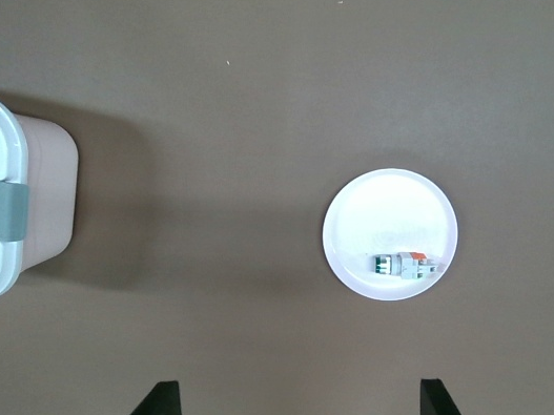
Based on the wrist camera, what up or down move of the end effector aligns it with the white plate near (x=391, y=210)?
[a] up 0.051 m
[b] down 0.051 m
a
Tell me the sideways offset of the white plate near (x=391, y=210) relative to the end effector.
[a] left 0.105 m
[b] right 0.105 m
b
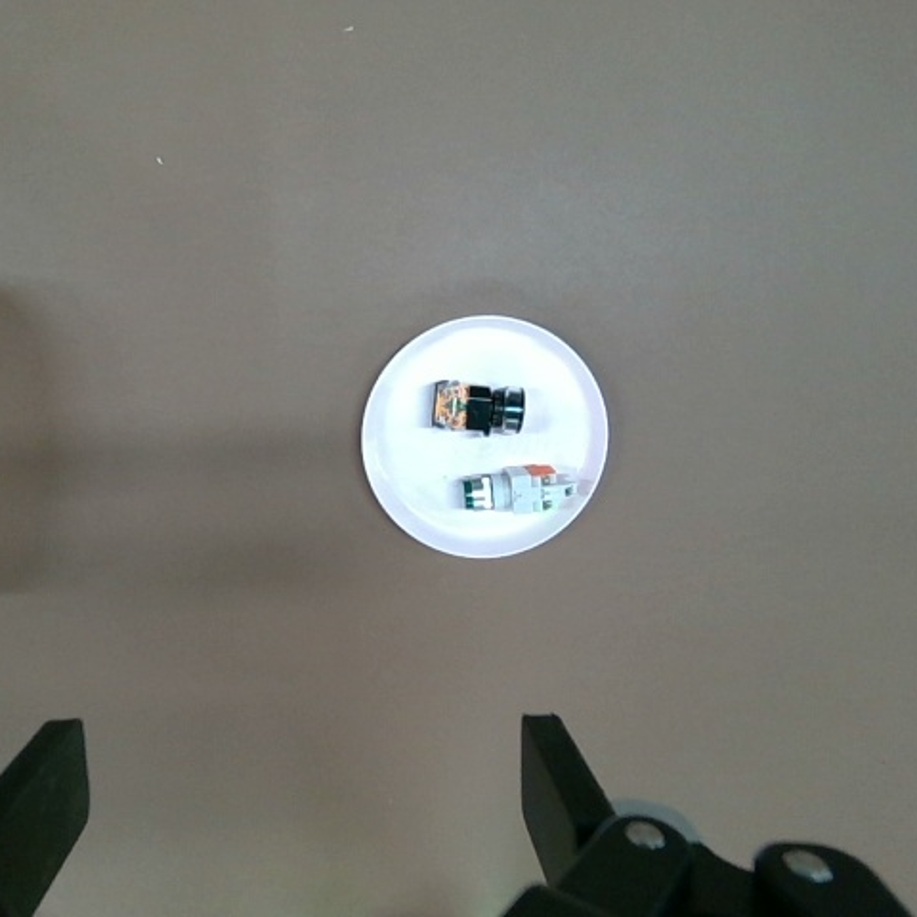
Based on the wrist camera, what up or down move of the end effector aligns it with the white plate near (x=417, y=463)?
up 0.010 m
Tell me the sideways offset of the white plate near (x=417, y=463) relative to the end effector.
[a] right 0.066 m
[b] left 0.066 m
a
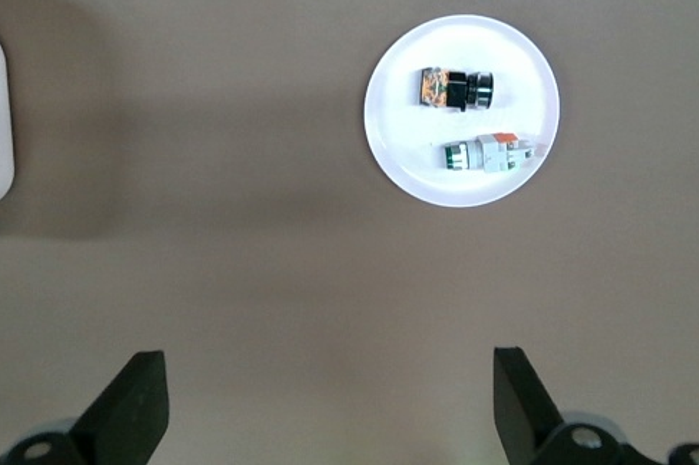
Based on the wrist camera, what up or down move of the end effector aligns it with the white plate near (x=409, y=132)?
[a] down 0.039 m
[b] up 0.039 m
b
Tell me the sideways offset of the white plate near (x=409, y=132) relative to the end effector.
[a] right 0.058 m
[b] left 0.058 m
a
